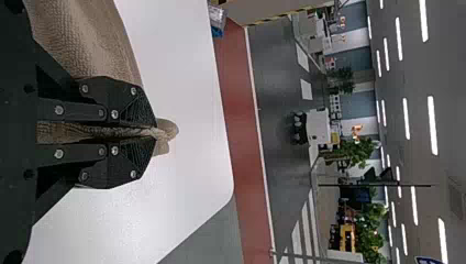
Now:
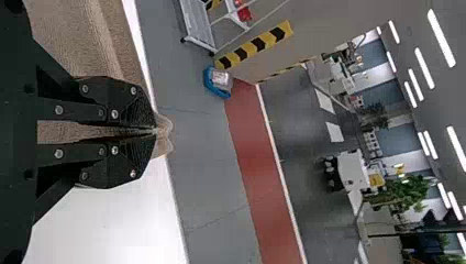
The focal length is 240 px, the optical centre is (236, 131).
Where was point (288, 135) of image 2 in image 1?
[267, 85]
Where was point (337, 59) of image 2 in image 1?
[322, 16]
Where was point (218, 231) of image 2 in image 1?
hidden
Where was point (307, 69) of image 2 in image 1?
[291, 21]
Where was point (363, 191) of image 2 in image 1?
[320, 147]
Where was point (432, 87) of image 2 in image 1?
[401, 59]
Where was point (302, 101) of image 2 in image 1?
[283, 54]
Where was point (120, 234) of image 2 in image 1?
[192, 140]
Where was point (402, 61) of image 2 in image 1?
[380, 28]
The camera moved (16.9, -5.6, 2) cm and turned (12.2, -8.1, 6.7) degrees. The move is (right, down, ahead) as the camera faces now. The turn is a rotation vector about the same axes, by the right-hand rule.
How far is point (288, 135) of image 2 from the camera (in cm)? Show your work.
Match in image 1: (267, 85)
Lens distortion: small
With the camera's turn undone = (267, 85) rotated by (-12.2, 8.1, -6.7) degrees = (299, 131)
Shift in x = 299 − 288 = 11 px
Pixels from centre = 299 − 236 = 63 px
Depth = (focal length × move right − pixels from centre × move ahead) / shift = (240 × 16.9 − 63 × 2) / 11 = (4056 − 126) / 11 = 3930 / 11 = 357.3 cm
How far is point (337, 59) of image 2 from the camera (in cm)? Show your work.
Match in image 1: (322, 16)
Lens distortion: small
With the camera's turn undone = (322, 16) rotated by (-12.2, 8.1, -6.7) degrees = (343, 59)
Shift in x = 343 − 337 = 6 px, too small to triangulate
Depth ≈ 893.7 cm
